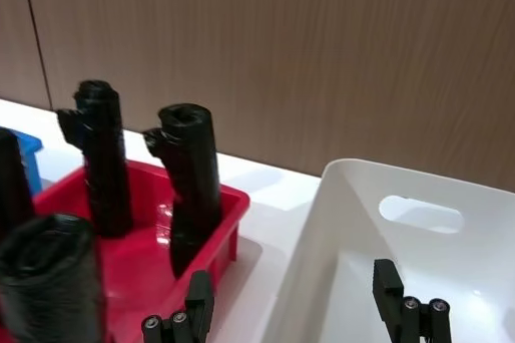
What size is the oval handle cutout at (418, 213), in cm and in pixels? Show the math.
Physical size: about 8.0 cm
Edges: (379, 204), (464, 225)
Apparent size = sqrt((464 - 379)^2 + (225 - 204)^2) = 88 px
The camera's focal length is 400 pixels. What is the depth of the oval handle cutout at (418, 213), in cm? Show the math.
Depth = focal length * physical size / apparent size = 400 * 8.0 / 88 = 36.4 cm
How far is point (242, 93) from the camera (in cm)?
54.7
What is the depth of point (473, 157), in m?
0.49
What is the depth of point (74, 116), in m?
0.34
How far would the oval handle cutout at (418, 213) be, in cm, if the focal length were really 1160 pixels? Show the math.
Depth = focal length * physical size / apparent size = 1160 * 8.0 / 88 = 105.5 cm
